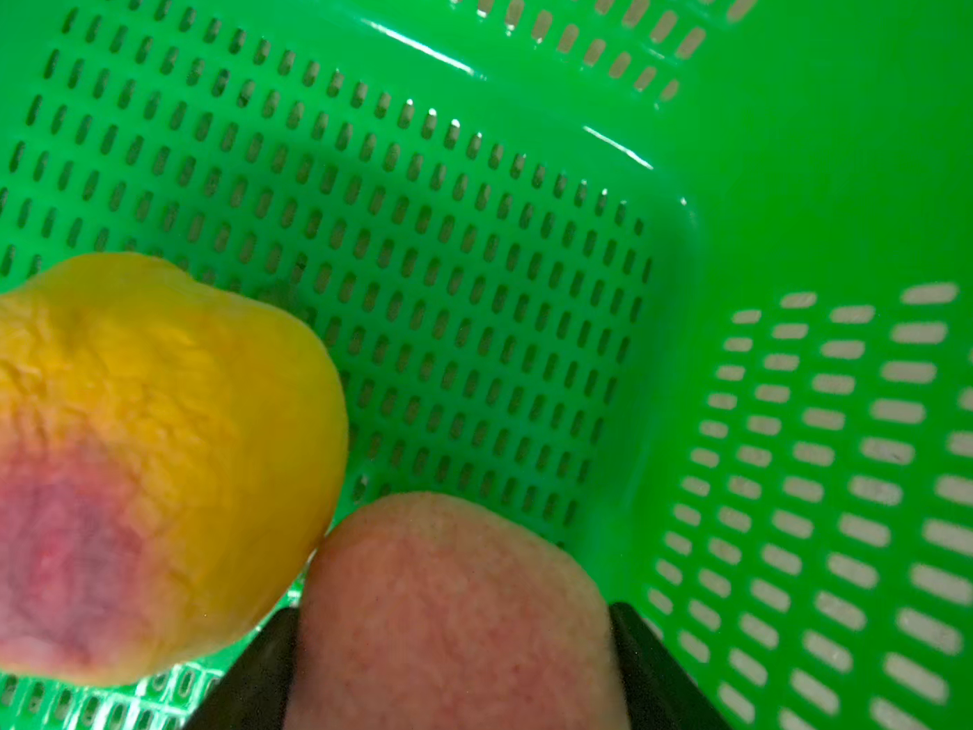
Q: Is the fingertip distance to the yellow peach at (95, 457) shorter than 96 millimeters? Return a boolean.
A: True
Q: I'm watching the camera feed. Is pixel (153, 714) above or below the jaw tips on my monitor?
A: Below
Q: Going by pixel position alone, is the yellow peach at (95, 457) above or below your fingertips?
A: Above
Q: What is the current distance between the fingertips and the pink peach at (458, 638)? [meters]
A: 0.032
